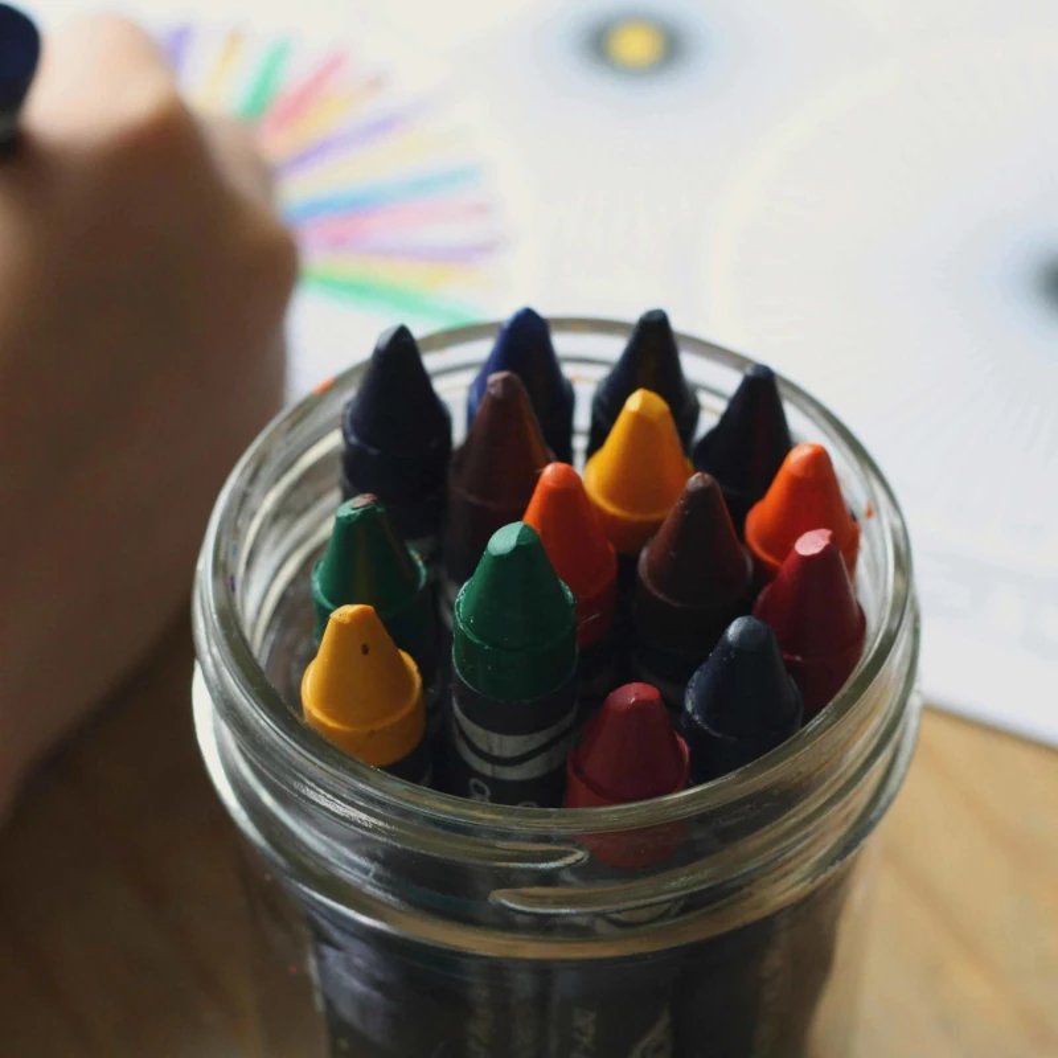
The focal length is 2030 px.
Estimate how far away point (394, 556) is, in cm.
18.5
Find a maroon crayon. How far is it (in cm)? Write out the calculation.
Position in the image: (492, 475)
Opposite edges: (450, 605), (521, 382)
Size in the image = √((521 − 450)² + (605 − 382)²) = 234 px
Real size ≈ 2.2 cm
Distance = focal length × real size ÷ size in the image = 2030 × 2.2 ÷ 234 = 19.1 cm
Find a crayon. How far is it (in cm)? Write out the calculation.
Position in the image: (515, 676)
Opposite edges: (509, 803), (517, 523)
Size in the image = √((517 − 509)² + (803 − 523)²) = 280 px
Real size ≈ 2.5 cm
Distance = focal length × real size ÷ size in the image = 2030 × 2.5 ÷ 280 = 18.1 cm
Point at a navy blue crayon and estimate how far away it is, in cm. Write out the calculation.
Position in the image: (400, 442)
Opposite edges: (386, 331), (426, 558)
Size in the image = √((426 − 386)² + (558 − 331)²) = 230 px
Real size ≈ 2.2 cm
Distance = focal length × real size ÷ size in the image = 2030 × 2.2 ÷ 230 = 19.4 cm
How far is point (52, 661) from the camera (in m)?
0.23
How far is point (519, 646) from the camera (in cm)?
17.5
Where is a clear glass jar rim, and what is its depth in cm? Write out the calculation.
Position in the image: (447, 810)
Opposite edges: (204, 672), (913, 614)
Size in the image = √((913 − 204)² + (672 − 614)²) = 711 px
Real size ≈ 6.3 cm
Distance = focal length × real size ÷ size in the image = 2030 × 6.3 ÷ 711 = 18.0 cm
